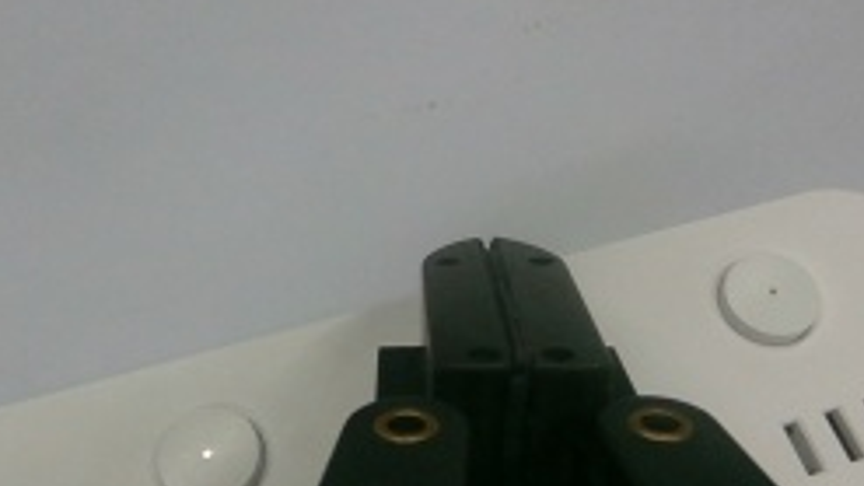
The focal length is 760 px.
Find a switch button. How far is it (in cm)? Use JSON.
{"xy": [211, 456], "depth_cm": 10.2}
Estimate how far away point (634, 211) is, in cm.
16.0
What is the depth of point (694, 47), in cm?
18.2
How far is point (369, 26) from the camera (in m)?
0.187
